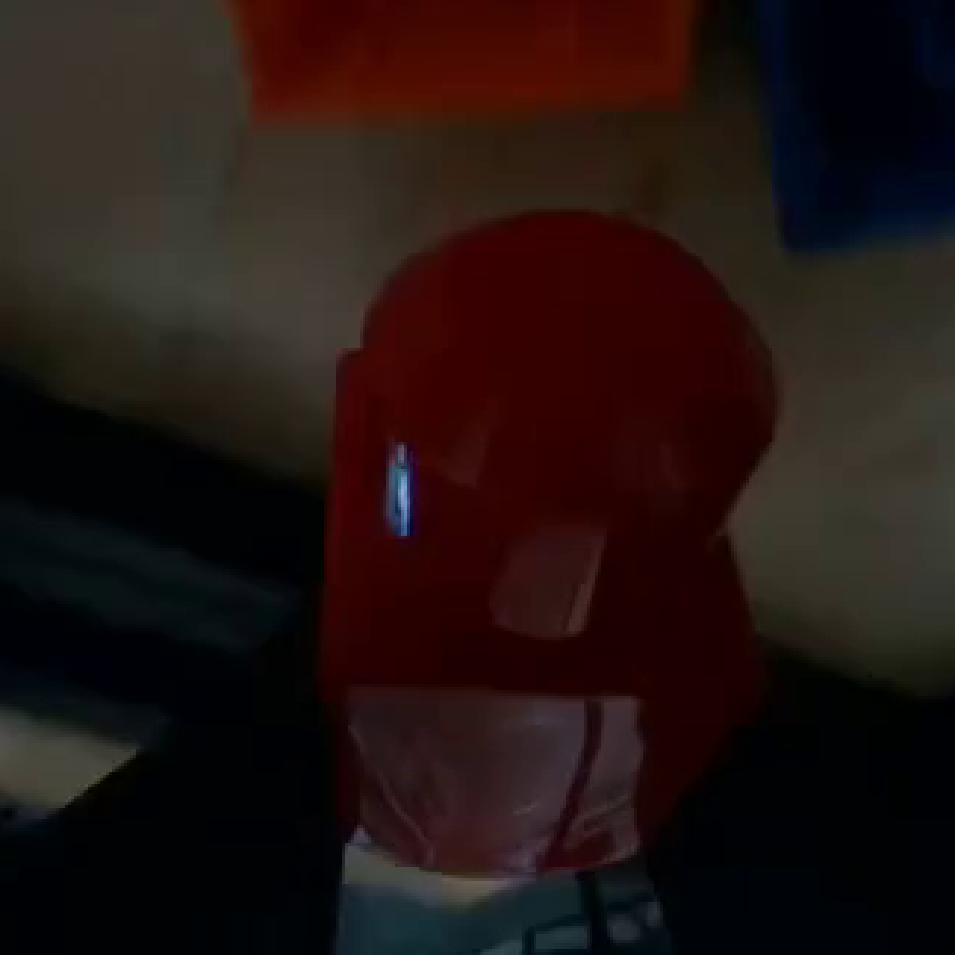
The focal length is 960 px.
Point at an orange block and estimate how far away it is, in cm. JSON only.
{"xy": [405, 16], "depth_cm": 7.3}
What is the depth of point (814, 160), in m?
0.077
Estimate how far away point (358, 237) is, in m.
0.112
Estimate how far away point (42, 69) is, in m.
0.100
